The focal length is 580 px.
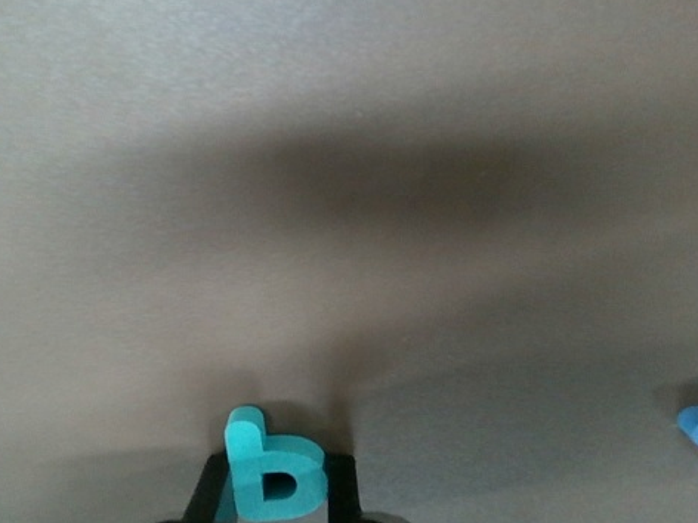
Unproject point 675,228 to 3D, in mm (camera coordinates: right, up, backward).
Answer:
(79, 8, -143)

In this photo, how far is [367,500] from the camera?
160 mm

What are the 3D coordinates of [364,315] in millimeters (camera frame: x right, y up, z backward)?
(4, -14, -144)

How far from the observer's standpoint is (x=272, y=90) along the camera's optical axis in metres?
0.128

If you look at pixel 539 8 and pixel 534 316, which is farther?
pixel 534 316

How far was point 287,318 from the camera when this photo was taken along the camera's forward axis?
143 millimetres

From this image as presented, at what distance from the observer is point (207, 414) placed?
0.490 feet

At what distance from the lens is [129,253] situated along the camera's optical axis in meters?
0.136

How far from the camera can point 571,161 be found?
0.450 ft

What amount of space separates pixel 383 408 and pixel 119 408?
0.230 ft

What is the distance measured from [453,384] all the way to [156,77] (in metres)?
0.105

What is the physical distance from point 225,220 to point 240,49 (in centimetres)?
3.9

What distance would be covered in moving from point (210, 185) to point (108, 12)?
1.67 inches

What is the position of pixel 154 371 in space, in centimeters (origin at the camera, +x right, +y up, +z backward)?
(-5.0, -2.9, -14.5)

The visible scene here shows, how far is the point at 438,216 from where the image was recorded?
13.9 cm

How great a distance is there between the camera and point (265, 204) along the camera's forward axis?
0.135 m

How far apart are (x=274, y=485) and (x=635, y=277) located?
4.24 inches

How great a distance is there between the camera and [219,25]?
123 millimetres

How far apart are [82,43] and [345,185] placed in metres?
0.066

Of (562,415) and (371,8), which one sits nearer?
(371,8)

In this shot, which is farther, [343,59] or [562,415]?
[562,415]
